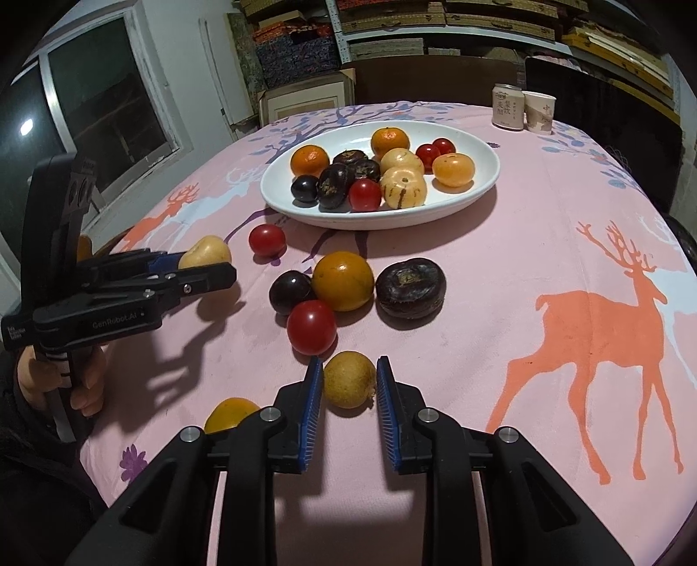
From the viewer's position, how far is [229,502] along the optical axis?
0.043 m

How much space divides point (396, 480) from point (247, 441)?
78 millimetres

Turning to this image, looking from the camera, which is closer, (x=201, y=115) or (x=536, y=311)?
(x=536, y=311)

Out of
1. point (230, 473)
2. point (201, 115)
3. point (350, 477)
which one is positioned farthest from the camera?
point (201, 115)

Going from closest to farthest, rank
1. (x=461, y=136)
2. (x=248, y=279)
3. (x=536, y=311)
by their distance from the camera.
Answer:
(x=536, y=311)
(x=248, y=279)
(x=461, y=136)

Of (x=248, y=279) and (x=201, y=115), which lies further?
(x=201, y=115)

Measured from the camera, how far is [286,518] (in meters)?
0.096

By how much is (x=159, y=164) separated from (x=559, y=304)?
1.621m

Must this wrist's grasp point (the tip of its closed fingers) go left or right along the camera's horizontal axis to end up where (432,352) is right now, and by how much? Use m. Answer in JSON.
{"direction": "right", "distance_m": 0.045}

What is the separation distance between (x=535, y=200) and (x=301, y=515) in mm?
320

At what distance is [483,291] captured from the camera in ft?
0.532

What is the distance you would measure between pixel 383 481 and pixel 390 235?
177 mm

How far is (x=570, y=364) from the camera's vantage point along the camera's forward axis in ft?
0.376

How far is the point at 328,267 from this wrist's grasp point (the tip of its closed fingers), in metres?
0.062

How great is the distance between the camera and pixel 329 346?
148 mm

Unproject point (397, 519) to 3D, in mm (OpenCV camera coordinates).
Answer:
(21, 101, 90)

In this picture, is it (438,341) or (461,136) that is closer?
(438,341)

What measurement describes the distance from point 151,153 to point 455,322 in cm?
161.3

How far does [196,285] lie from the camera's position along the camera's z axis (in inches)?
5.78

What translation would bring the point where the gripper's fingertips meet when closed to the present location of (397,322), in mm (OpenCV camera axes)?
(27, -21, 33)

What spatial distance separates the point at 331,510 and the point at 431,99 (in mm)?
1488

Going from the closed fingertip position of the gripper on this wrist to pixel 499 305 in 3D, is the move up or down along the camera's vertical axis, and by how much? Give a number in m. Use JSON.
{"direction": "up", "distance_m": 0.031}

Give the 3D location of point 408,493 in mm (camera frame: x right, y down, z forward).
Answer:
(27, 91, 97)

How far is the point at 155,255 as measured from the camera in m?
0.170

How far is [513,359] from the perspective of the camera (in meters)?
0.128

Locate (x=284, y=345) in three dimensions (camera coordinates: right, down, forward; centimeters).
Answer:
(-4.2, 3.1, 16.6)

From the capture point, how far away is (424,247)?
0.655 ft
